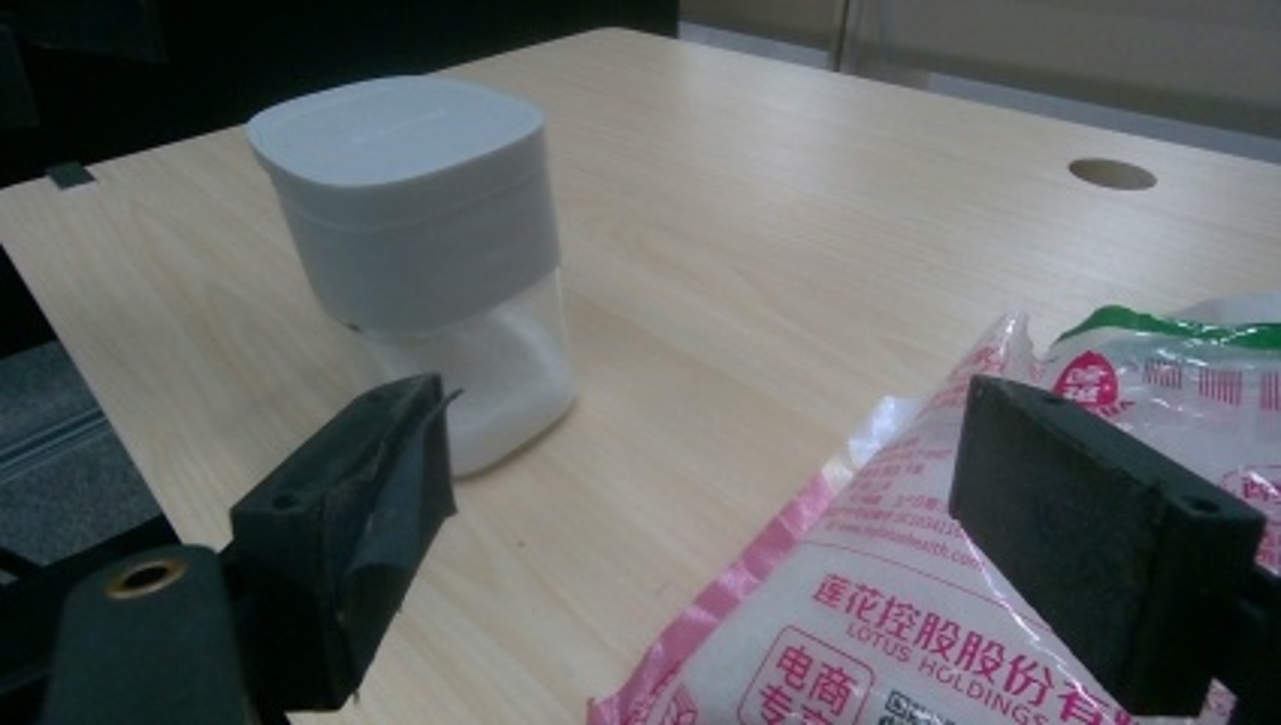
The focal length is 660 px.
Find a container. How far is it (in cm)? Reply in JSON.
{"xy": [403, 158], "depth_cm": 17.2}
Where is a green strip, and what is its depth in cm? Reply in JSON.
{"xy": [1255, 336], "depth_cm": 19.2}
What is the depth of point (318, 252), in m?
0.184
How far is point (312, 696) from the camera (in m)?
0.064
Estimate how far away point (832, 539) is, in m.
0.164
